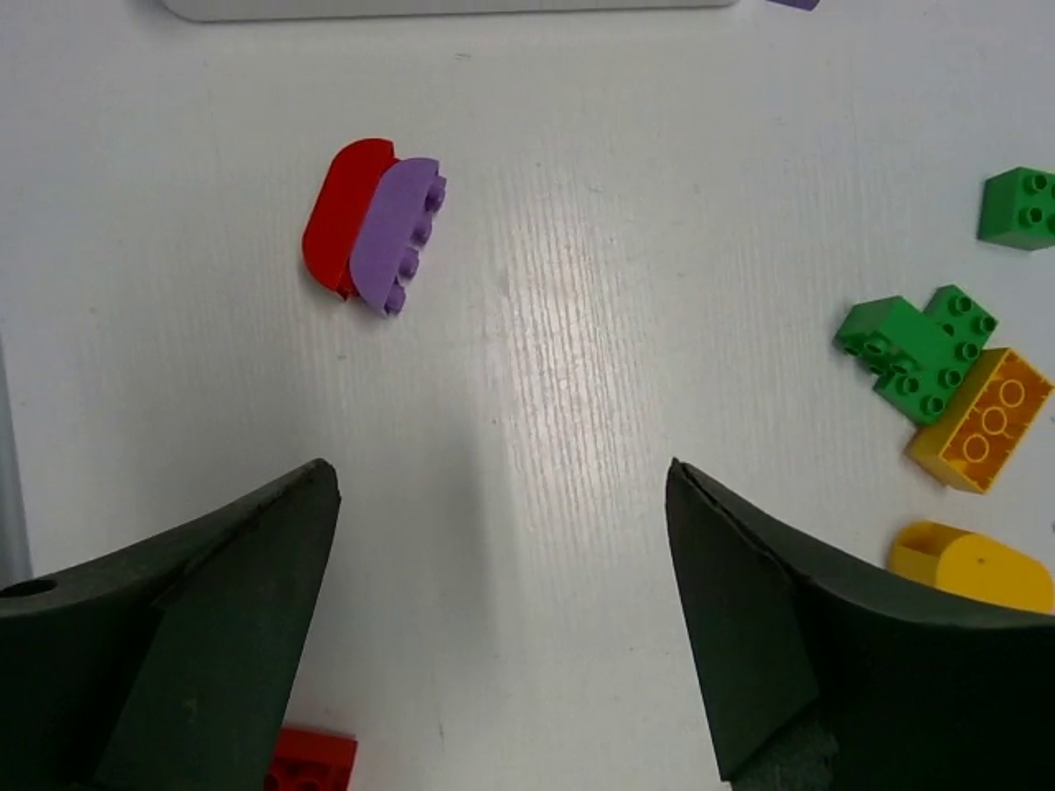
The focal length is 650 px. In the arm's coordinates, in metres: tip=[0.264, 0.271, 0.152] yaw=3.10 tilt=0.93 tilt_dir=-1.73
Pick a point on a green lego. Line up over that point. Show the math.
Green lego: at (1016, 221)
Spot straight below the gripper: (463, 451)
Gap right in the picture ≈ 0.261 m
Gap up in the picture ≈ 0.112 m
Picture right, in the arm's axes = (cos(yaw), sin(yaw)) = (cos(3.10), sin(3.10)) = (-0.999, 0.042)
Picture up, in the arm's axes = (-sin(yaw), cos(yaw)) = (-0.042, -0.999)
Move = gap right · picture right + gap up · picture up = 0.261 · (-0.999, 0.042) + 0.112 · (-0.042, -0.999) = (-0.265, -0.101) m
New position = tip + move = (0.264, 0.271) + (-0.265, -0.101) = (-0.001, 0.170) m
Distance to move = √((-0.265)² + (-0.101)²) = 0.284 m
Lined up before moving (within 0.02 m)? 0.284 ≥ 0.02, so no
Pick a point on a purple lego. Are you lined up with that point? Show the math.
Purple lego: at (412, 190)
Spot straight below the gripper: (463, 451)
Gap right in the picture ≈ -0.024 m
Gap up in the picture ≈ 0.104 m
Picture right, in the arm's axes = (cos(yaw), sin(yaw)) = (cos(3.10), sin(3.10)) = (-0.999, 0.042)
Picture up, in the arm's axes = (-sin(yaw), cos(yaw)) = (-0.042, -0.999)
Move = gap right · picture right + gap up · picture up = -0.024 · (-0.999, 0.042) + 0.104 · (-0.042, -0.999) = (0.020, -0.105) m
New position = tip + move = (0.264, 0.271) + (0.020, -0.105) = (0.284, 0.166) m
Distance to move = √(0.020² + (-0.105)²) = 0.107 m
Lined up (within 0.02 m)? 0.107 ≥ 0.02, so no
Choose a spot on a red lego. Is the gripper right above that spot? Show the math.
Red lego: at (314, 762)
Spot straight below the gripper: (463, 451)
Gap right in the picture ≈ -0.060 m
Gap up in the picture ≈ -0.126 m
Picture right, in the arm's axes = (cos(yaw), sin(yaw)) = (cos(3.10), sin(3.10)) = (-0.999, 0.042)
Picture up, in the arm's axes = (-sin(yaw), cos(yaw)) = (-0.042, -0.999)
Move = gap right · picture right + gap up · picture up = -0.060 · (-0.999, 0.042) + (-0.126) · (-0.042, -0.999) = (0.065, 0.123) m
New position = tip + move = (0.264, 0.271) + (0.065, 0.123) = (0.329, 0.394) m
Distance to move = √(0.065² + 0.123²) = 0.139 m
Lined up (within 0.02 m)? 0.139 ≥ 0.02, so no
